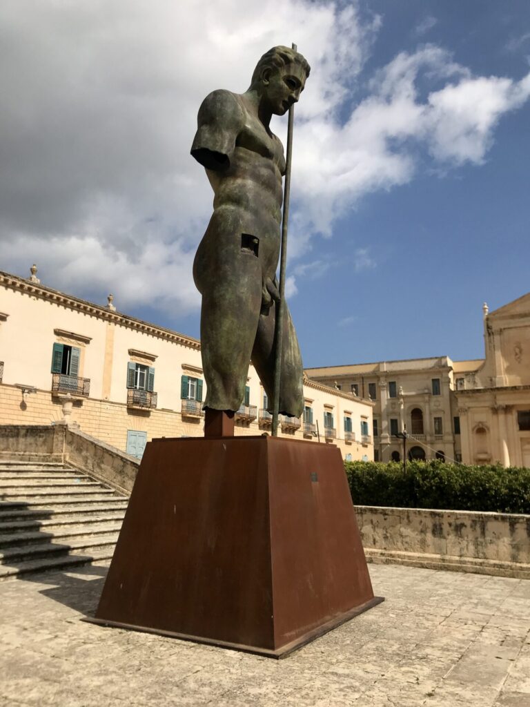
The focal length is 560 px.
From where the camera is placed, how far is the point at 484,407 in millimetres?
35594

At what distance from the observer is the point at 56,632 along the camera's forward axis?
140 inches

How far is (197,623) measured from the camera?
3.46 m

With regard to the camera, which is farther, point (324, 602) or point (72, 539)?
point (72, 539)

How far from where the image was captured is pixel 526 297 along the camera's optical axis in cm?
3566

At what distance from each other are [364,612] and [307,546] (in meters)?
0.96

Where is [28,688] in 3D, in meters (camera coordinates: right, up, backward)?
(-1.11, -1.57, -2.62)

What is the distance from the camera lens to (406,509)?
7.36 m

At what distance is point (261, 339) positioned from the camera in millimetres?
4633

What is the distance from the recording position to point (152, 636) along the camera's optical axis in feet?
11.5

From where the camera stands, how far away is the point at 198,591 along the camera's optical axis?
11.6ft

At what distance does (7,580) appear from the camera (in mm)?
5422

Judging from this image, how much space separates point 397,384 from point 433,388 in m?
3.23

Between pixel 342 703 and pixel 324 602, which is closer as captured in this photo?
pixel 342 703

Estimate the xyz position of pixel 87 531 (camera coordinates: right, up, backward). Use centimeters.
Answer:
(-242, -242, -761)

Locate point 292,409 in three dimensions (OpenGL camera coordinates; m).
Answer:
(0.23, -0.48, -4.82)

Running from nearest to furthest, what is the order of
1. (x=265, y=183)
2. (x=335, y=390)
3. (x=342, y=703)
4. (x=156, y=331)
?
1. (x=342, y=703)
2. (x=265, y=183)
3. (x=156, y=331)
4. (x=335, y=390)

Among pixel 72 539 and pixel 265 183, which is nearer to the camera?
pixel 265 183

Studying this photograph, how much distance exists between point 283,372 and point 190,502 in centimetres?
144

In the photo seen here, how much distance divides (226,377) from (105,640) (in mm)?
1885

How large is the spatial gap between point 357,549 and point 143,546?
174 cm

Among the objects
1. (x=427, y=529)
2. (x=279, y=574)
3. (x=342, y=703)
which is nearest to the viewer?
(x=342, y=703)

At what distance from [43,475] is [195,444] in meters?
7.55
